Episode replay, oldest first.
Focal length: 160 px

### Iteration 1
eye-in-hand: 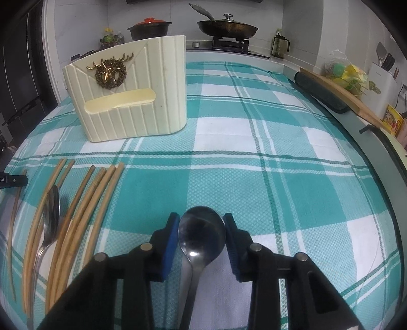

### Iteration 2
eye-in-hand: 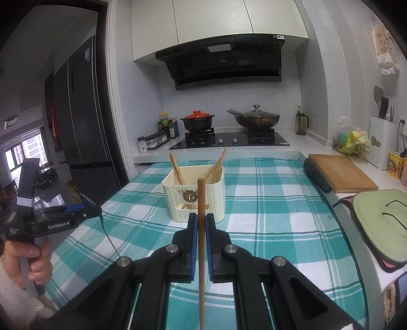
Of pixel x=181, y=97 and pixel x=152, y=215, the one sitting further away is pixel x=181, y=97.
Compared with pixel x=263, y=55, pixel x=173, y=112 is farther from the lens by 53 centimetres.
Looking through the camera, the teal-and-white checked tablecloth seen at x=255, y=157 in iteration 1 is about 18 centimetres away.
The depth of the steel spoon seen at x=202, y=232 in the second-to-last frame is 10 centimetres.
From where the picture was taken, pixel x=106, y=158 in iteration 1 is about 17 centimetres away.
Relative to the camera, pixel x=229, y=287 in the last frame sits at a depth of 23 centimetres.
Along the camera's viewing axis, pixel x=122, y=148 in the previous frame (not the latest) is 18 centimetres out.
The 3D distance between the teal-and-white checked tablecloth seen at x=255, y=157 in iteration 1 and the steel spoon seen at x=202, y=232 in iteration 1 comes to 11 centimetres.
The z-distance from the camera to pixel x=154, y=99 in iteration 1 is 16 centimetres.
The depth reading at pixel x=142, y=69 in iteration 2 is 105 centimetres.
